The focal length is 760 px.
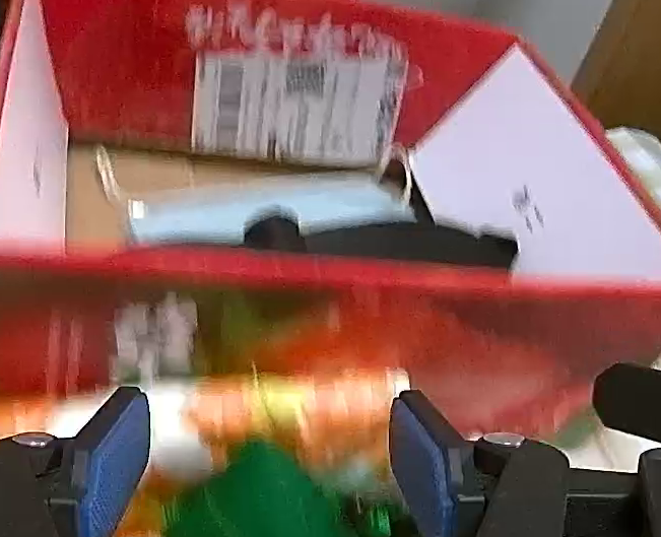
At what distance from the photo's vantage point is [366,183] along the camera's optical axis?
48.9 centimetres

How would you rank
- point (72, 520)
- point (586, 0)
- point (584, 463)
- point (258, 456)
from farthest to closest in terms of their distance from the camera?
point (586, 0) > point (584, 463) > point (258, 456) > point (72, 520)

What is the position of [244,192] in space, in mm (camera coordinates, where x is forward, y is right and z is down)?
(449, -51, -45)

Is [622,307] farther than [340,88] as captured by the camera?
No

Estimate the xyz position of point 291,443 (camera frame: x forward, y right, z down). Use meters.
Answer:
(0.262, -0.013, 0.062)

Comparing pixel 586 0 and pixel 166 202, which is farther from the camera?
pixel 586 0

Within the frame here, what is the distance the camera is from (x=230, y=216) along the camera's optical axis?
425 mm

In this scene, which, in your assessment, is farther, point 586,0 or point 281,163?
point 586,0

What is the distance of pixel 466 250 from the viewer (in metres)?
0.40

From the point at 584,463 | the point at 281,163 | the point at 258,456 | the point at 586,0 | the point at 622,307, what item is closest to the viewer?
the point at 258,456

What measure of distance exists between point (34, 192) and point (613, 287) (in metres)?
0.24

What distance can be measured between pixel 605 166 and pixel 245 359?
0.759ft

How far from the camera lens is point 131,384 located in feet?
0.84

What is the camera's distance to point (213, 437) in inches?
9.96

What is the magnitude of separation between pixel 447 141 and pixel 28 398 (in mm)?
321

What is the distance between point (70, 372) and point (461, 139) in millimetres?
307

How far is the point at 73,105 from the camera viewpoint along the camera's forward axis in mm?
415

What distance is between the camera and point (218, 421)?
0.834ft

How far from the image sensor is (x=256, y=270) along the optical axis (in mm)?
234

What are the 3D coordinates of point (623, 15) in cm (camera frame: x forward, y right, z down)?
(78.1, 33.7, -28.0)

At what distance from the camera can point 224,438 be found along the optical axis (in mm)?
254

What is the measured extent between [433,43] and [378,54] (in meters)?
0.04

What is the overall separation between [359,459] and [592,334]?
0.11 meters
